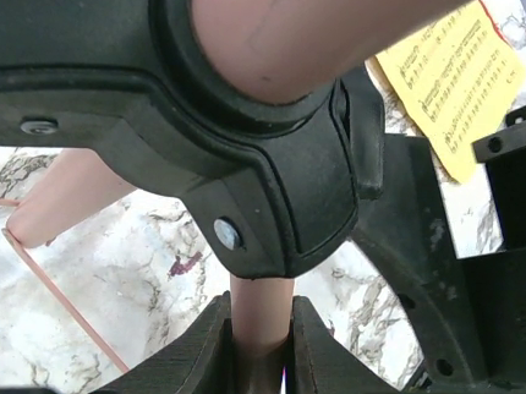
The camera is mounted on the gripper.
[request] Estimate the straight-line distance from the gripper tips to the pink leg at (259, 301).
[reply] 2.1 in from the fingertips.
